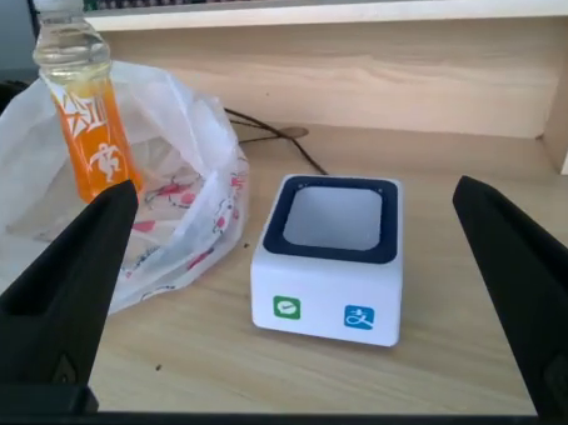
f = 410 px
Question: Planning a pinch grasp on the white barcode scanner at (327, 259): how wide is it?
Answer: 9.6cm.

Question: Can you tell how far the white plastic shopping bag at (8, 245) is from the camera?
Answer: 39.1cm.

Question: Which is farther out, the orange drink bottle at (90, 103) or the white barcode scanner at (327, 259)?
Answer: The orange drink bottle.

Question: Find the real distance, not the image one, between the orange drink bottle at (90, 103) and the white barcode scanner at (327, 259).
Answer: 27.7cm.

